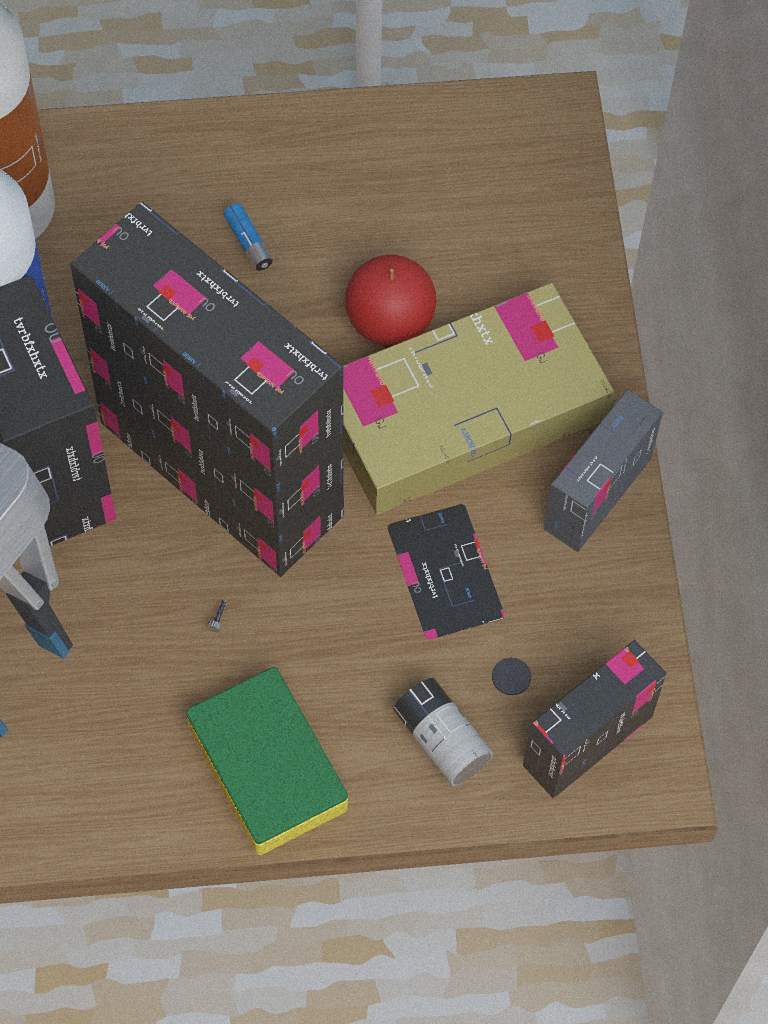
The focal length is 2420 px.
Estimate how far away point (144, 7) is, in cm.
279.5
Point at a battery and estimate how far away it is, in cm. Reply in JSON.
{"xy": [248, 237], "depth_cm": 167.2}
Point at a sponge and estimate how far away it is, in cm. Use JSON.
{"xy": [267, 760], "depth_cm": 149.2}
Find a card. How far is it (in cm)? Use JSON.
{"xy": [445, 571], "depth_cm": 157.9}
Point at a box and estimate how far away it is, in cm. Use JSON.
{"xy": [469, 397], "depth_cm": 159.1}
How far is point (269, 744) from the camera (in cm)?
149.7
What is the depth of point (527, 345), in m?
1.61
